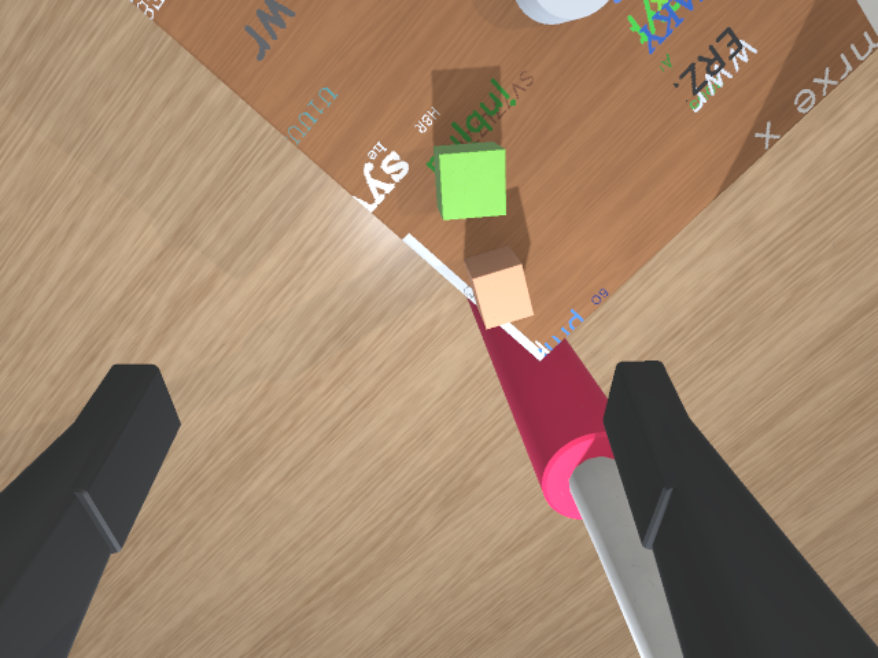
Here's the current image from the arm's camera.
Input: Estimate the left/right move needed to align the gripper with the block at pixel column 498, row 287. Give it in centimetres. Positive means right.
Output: 5.0
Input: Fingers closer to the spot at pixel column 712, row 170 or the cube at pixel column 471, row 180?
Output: cube at pixel column 471, row 180
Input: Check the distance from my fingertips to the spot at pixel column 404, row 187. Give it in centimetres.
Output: 27.8
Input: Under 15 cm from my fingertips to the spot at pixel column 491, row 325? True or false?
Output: false
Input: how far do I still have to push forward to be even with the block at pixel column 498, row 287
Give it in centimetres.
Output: 22.0
